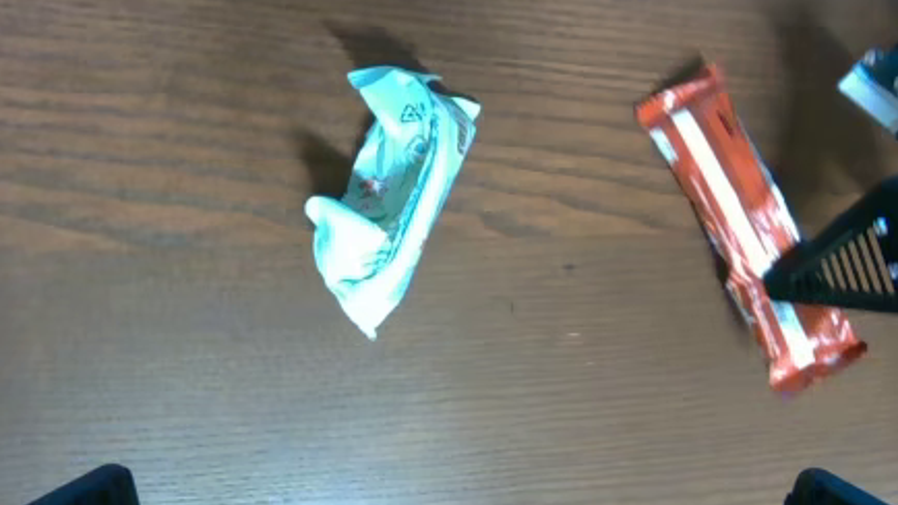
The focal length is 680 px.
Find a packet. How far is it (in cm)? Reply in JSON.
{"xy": [807, 338], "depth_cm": 37.8}
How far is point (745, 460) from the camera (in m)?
0.388
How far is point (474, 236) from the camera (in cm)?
34.6
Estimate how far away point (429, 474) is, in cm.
33.7
